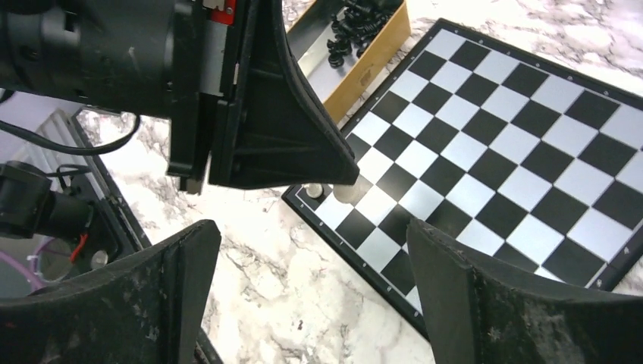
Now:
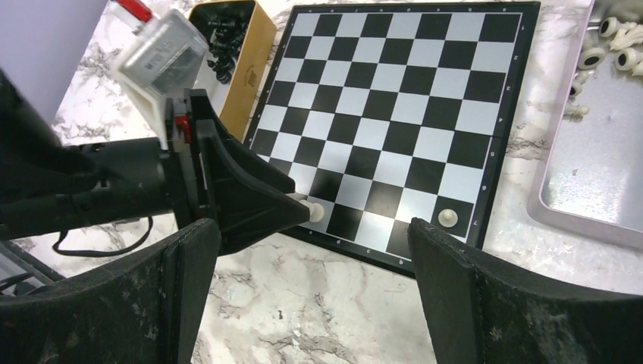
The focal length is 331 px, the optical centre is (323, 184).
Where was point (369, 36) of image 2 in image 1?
[511, 88]
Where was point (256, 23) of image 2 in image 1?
[395, 21]
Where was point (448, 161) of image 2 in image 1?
[543, 265]
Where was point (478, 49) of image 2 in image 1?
[634, 159]
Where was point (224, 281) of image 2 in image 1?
[258, 265]
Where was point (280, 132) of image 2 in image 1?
[373, 147]
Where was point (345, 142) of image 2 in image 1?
[437, 191]
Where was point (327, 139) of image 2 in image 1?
[420, 178]
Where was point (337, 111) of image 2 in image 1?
[442, 153]
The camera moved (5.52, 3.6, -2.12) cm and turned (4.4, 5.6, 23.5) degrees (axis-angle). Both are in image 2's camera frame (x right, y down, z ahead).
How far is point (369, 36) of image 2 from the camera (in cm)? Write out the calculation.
Match in image 1: (511, 88)
Lens distortion: small
Without the rotation = (511, 88) rotated by (-4.4, -5.6, -23.5) degrees = (423, 62)
Shift in x = 423 − 369 = 54 px
Pixels from centre = 423 − 323 = 100 px
Depth = (focal length × move right − pixels from centre × move ahead) / shift = (331 × 5.52 − 100 × (-2.12)) / 54 = (1827.12 − (-212)) / 54 = 2039.12 / 54 = 37.8 cm
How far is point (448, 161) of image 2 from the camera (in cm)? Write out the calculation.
Match in image 1: (543, 265)
Lens distortion: small
Without the rotation = (543, 265) rotated by (-4.4, -5.6, -23.5) degrees = (520, 202)
Shift in x = 520 − 448 = 72 px
Pixels from centre = 520 − 323 = 197 px
Depth = (focal length × move right − pixels from centre × move ahead) / shift = (331 × 5.52 − 197 × (-2.12)) / 72 = (1827.12 − (-417.64)) / 72 = 2244.76 / 72 = 31.2 cm
